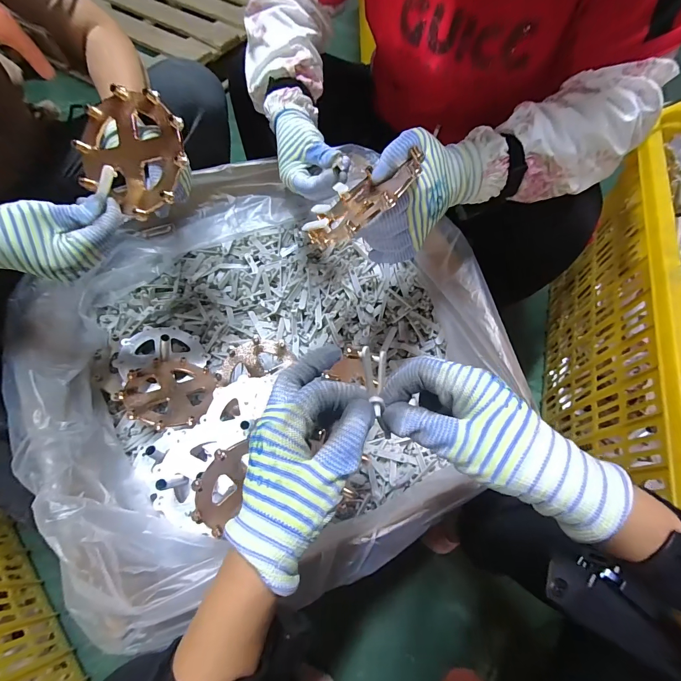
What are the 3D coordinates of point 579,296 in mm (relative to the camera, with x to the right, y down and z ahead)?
(494, -91, 708)

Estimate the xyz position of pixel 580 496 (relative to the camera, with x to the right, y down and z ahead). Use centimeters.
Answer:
(14.1, 9.1, 20.1)

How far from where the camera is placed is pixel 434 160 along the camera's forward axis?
0.345 meters

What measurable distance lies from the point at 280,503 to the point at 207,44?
1.536m

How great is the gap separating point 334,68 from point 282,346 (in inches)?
20.78

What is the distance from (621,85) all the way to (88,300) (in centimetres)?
78.5

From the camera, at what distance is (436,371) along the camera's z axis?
23.4cm

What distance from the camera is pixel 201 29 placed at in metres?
1.158

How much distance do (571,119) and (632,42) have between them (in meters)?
0.097

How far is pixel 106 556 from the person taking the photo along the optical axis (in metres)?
0.316

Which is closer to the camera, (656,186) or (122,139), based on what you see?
(122,139)

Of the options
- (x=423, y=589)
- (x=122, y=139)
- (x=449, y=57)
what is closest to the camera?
(x=122, y=139)

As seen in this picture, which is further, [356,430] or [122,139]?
[122,139]

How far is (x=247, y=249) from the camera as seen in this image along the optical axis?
641mm

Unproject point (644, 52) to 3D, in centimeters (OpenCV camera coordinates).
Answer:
(32.7, -30.9, 36.8)

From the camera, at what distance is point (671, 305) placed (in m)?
0.426

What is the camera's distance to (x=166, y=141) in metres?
0.374

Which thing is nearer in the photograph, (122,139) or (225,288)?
(122,139)

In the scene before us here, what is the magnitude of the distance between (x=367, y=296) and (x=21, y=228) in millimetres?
430

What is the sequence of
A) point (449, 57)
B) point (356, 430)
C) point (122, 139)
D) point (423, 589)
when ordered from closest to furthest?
point (356, 430), point (122, 139), point (449, 57), point (423, 589)

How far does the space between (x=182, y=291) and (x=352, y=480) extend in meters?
0.462

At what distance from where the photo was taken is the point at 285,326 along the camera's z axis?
619mm

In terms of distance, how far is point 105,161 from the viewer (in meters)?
0.397
